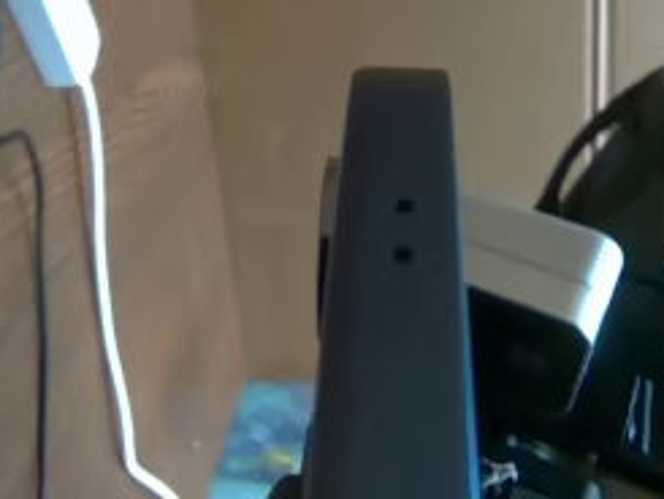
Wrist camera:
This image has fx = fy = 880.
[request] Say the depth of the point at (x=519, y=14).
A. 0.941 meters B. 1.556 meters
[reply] A.
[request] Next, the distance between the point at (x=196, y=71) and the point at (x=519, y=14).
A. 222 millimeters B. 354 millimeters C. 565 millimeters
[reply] B.
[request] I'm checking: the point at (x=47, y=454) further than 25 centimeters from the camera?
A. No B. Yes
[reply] B.
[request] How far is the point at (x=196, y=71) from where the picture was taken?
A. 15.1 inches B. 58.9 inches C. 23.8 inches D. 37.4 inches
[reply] D.
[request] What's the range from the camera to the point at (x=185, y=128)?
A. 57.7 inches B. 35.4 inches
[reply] B.
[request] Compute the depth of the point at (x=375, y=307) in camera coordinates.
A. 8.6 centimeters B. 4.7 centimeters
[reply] A.
